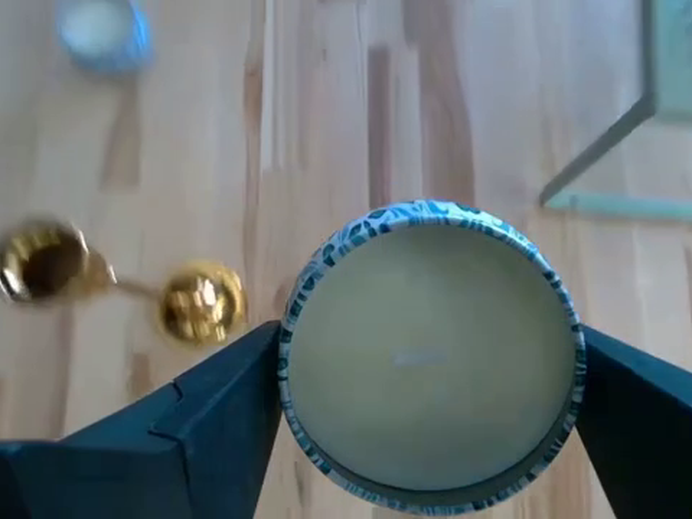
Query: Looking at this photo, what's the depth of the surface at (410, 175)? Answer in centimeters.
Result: 38.7 centimeters.
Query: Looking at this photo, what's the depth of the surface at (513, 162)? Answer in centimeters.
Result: 38.8 centimeters.
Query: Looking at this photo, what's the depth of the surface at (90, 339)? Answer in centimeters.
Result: 36.4 centimeters.
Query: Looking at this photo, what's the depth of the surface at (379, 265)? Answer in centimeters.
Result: 8.7 centimeters.
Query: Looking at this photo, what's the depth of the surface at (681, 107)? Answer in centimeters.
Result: 23.4 centimeters.
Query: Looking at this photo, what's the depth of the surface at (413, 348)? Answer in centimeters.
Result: 9.2 centimeters.
